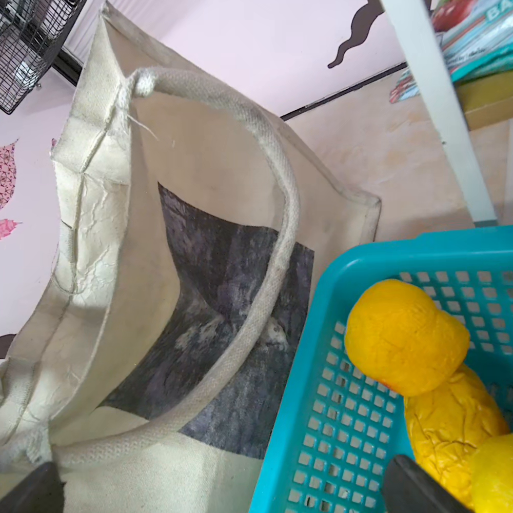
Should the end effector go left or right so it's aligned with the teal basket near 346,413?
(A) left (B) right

B

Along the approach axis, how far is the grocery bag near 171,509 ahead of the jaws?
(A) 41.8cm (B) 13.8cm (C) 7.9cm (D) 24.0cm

C

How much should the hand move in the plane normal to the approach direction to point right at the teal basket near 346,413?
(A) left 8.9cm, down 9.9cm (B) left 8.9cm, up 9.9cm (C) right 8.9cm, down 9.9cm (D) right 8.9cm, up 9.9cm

C

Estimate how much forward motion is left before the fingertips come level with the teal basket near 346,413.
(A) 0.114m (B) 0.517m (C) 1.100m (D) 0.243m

A

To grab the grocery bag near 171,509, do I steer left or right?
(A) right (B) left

B

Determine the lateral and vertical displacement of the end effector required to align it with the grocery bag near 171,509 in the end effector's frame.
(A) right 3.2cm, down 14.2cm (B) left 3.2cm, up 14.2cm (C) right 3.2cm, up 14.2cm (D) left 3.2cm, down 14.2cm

D

